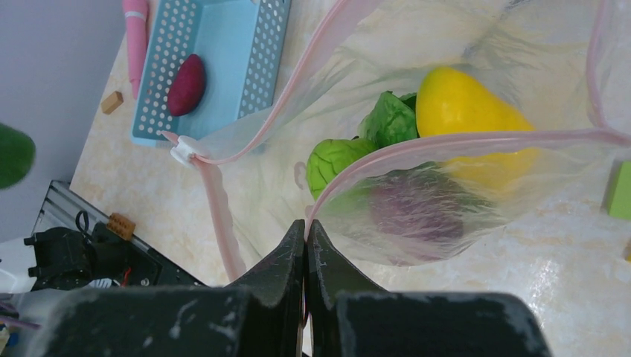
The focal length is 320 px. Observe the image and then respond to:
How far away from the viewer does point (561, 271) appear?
32.2cm

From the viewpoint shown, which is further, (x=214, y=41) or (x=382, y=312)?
(x=214, y=41)

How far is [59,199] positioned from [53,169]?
7.4 cm

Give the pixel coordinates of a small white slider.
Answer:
(181, 152)

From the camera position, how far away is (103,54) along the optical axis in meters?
0.722

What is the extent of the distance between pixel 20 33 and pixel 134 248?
458 mm

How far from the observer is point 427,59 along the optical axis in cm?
40.6

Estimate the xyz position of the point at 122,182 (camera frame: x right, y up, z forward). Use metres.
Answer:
(-0.377, -0.004, 0.623)

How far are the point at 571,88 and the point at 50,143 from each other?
92.6 centimetres

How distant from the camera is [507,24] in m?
0.375

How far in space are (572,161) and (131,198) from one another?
676mm

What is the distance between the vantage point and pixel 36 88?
64.2cm

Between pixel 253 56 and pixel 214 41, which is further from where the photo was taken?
pixel 214 41

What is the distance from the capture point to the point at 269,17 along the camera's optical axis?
0.452 m

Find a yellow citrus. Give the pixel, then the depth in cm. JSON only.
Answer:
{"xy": [461, 104], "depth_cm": 20.2}

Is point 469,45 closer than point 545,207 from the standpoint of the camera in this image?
No

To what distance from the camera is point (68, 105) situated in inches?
27.48

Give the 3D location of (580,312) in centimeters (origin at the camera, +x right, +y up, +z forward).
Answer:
(25.9, -12.9, 31.2)

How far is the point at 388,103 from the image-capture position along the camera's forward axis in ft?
0.794

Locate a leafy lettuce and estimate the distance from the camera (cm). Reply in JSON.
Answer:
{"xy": [391, 119], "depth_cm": 23.7}
